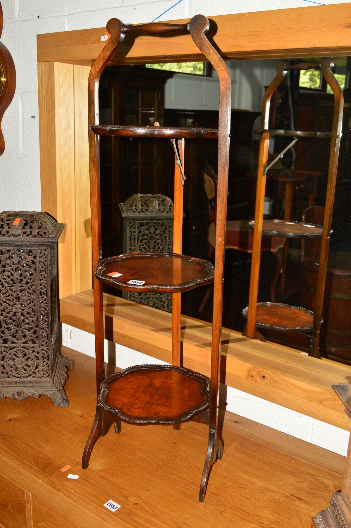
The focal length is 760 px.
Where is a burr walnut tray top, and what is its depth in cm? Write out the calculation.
Pixel: (154, 131)
Edge pixels: (90, 129), (217, 134)
Apparent size = sqrt((217 - 90)**2 + (134 - 129)**2) = 127 px
Actual size ~ 25.5 cm
Depth = focal length * actual size / apparent size = 760 * 25.5 / 127 = 152.6 cm
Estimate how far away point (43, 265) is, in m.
1.85
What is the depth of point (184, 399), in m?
1.70
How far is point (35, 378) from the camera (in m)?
1.92
